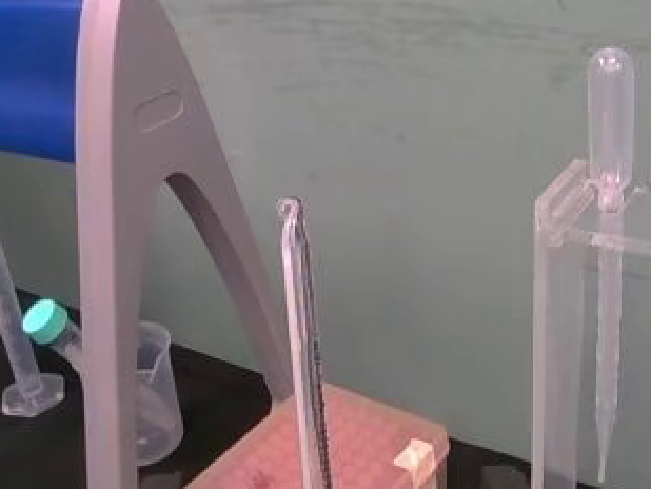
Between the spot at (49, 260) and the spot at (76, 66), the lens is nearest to the spot at (76, 66).
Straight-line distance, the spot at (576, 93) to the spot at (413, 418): 318 millimetres.
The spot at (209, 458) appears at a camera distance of 487 millimetres.
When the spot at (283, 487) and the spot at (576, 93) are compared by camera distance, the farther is the spot at (576, 93).
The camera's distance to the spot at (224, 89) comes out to 820 millimetres.
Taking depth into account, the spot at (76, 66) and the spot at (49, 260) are 858 millimetres apart.
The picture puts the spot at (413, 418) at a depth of 409 millimetres.
